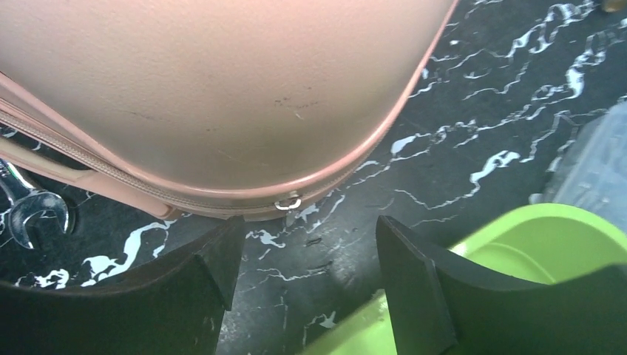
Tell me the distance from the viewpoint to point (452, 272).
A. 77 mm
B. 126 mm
A.
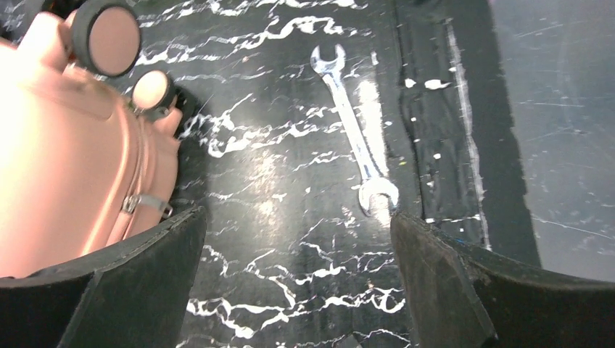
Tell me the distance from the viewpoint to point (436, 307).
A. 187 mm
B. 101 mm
B.
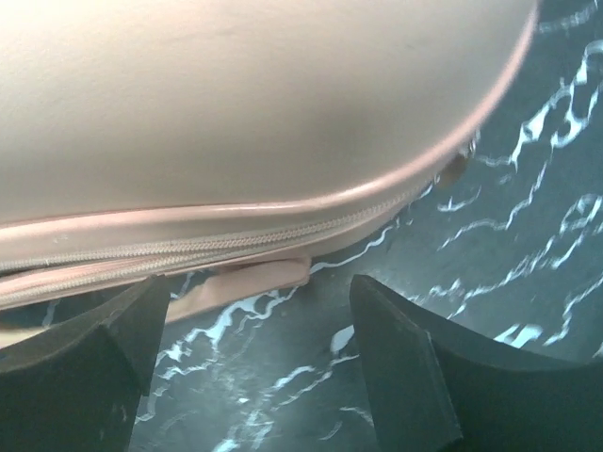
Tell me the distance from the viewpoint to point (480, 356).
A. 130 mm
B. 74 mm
B.
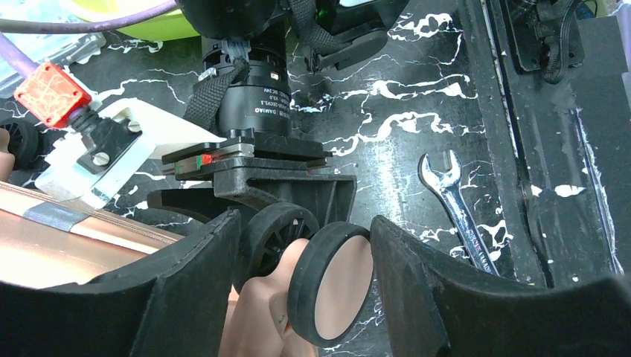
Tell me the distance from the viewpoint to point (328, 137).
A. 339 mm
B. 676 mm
A.
